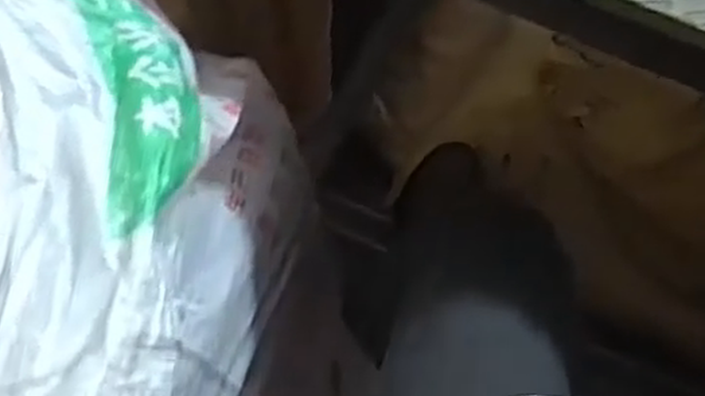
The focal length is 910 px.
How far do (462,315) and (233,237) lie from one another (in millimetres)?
148

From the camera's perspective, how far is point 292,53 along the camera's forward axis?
3.389ft

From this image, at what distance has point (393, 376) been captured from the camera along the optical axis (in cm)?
54.0

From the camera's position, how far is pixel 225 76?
0.545 meters

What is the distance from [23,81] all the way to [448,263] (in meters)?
0.255

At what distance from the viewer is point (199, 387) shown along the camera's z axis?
581mm

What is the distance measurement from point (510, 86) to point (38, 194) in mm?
769

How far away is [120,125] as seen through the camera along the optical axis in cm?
41.9

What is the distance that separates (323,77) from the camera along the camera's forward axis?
1.105 m

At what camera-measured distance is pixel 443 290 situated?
540mm

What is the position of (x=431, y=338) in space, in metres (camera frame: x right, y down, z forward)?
(0.046, 0.081, 0.533)

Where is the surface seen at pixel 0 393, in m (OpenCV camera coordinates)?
(-0.131, 0.073, 0.366)

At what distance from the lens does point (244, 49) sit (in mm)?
943

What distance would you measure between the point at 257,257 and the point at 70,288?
22.4cm

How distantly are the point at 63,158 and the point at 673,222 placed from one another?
29.77 inches

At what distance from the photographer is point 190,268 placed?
0.544m

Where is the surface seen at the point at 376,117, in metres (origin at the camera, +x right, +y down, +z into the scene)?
(0.034, -0.111, 1.264)

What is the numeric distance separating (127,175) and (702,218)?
72.8 centimetres
